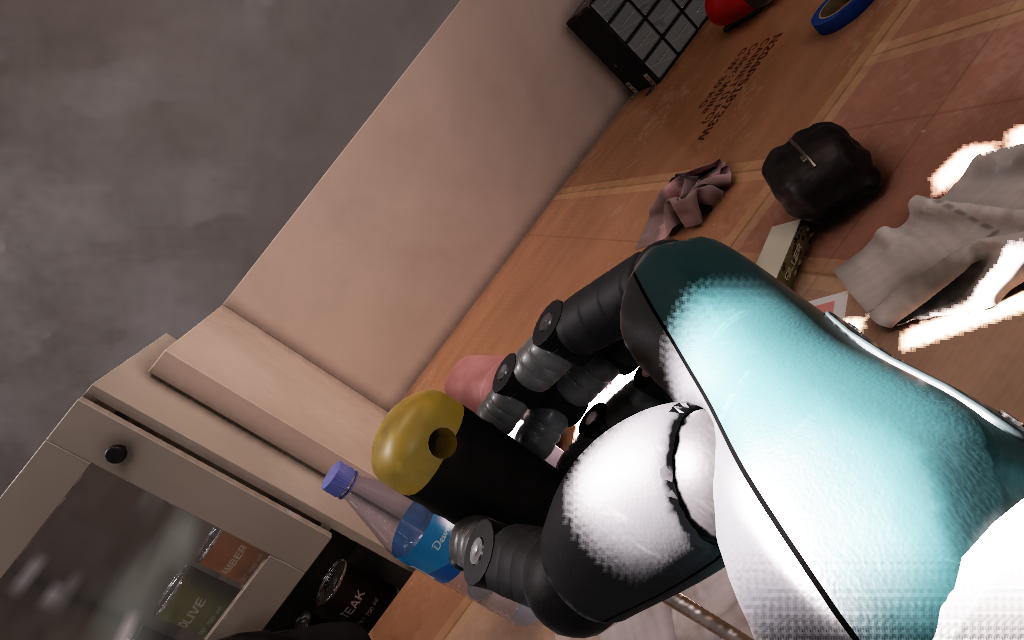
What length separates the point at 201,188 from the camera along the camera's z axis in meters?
2.815

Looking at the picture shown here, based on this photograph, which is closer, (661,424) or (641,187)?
(661,424)

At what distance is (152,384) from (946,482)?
1.189 meters

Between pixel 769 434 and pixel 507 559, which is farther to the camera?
pixel 507 559

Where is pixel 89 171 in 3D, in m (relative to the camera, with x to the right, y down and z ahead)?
(-1.902, -0.668, 2.674)

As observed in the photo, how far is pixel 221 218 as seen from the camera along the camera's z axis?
2.860 metres

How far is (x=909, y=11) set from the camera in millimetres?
925

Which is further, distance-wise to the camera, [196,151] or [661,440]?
[196,151]

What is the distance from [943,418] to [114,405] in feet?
3.548

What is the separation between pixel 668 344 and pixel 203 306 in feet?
10.432

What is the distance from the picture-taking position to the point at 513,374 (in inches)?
7.38

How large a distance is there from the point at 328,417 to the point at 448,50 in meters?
1.082

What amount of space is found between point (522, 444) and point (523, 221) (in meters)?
1.687

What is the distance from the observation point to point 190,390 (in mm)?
1083

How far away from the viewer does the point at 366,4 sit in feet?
9.514

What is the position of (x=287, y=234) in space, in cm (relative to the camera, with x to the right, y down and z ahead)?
(-62.6, -23.8, 165.7)

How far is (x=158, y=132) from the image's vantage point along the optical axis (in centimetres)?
272.9

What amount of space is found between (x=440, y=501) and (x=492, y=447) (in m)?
0.022

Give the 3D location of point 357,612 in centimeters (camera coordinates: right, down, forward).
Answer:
(-29.2, 55.3, 112.3)

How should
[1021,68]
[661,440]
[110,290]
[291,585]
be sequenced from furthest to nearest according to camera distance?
[110,290] > [291,585] > [1021,68] > [661,440]

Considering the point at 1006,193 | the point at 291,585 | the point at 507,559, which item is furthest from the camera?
the point at 291,585

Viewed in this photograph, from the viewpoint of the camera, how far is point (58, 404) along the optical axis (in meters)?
2.781

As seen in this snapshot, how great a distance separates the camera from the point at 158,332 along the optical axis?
2.857m
